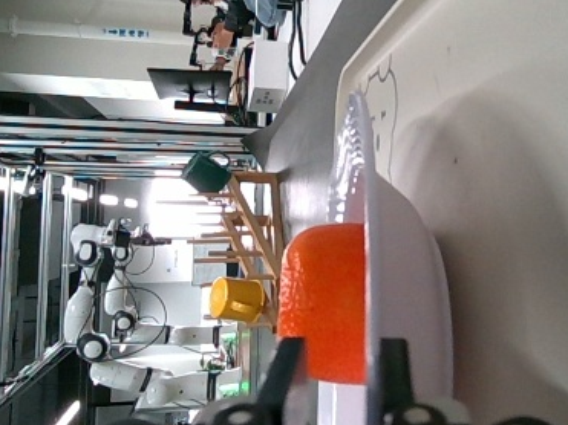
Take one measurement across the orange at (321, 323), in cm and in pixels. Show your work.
Physical size ≈ 5.7 cm
Edges: (321, 225), (321, 379)
Size in the image = 379 - 225 = 154 px
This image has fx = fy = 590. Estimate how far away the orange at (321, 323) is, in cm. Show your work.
Distance from the camera = focal length * physical size / size in the image = 590 * 5.7 / 154 = 21.8 cm
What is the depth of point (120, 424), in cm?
11.2
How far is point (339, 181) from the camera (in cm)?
30.7
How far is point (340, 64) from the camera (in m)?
0.516
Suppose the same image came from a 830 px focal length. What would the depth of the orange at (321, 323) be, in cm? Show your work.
Distance from the camera = focal length * physical size / size in the image = 830 * 5.7 / 154 = 30.7 cm
